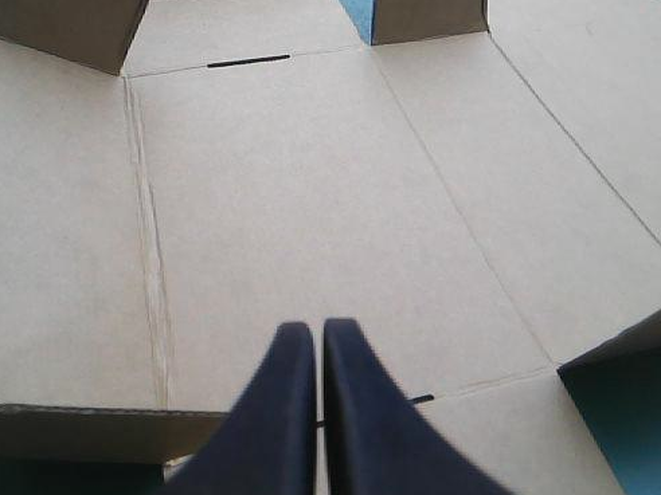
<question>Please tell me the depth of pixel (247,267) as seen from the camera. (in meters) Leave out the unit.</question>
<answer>0.353</answer>
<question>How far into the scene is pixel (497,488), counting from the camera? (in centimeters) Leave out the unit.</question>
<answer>7.1</answer>
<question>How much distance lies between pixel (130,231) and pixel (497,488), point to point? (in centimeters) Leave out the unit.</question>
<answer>32.3</answer>
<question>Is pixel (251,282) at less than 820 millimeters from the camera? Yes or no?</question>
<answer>yes</answer>
